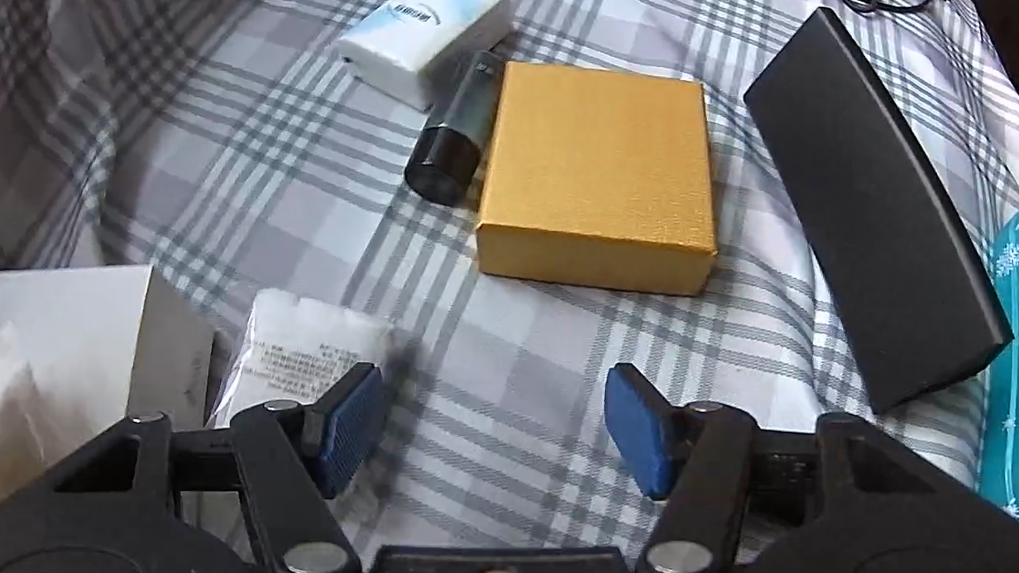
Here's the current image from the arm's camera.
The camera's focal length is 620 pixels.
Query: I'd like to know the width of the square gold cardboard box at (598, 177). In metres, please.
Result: 0.083 m
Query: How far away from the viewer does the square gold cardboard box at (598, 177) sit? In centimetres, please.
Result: 22.4 cm
